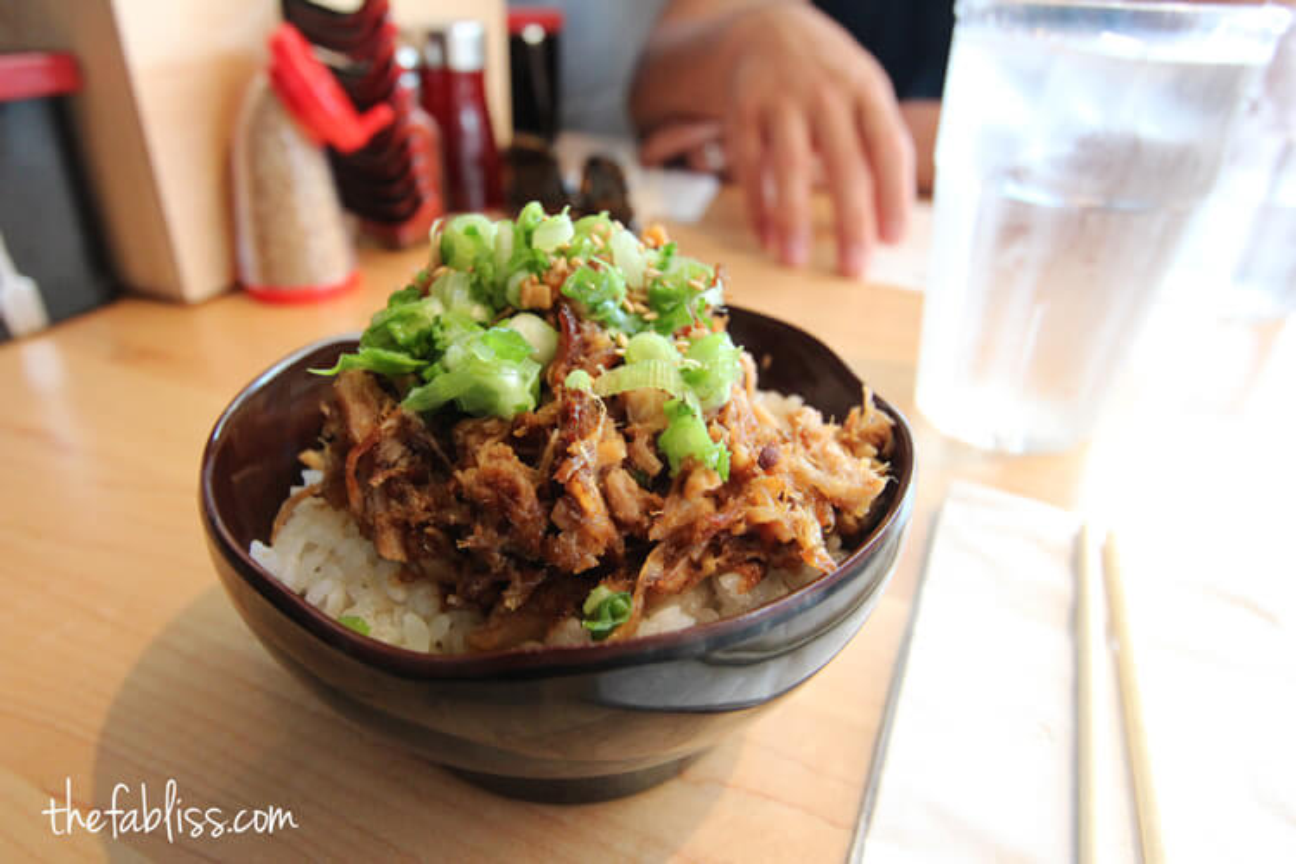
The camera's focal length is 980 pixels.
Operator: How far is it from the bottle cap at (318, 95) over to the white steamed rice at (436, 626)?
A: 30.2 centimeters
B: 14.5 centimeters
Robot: A: 30.2 centimeters
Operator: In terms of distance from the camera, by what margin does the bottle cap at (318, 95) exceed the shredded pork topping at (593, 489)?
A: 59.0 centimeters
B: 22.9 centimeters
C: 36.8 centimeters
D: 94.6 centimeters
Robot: B: 22.9 centimeters
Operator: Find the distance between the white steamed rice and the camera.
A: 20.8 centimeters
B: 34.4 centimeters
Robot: A: 20.8 centimeters
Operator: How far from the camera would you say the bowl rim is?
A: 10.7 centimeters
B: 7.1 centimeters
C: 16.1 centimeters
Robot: C: 16.1 centimeters
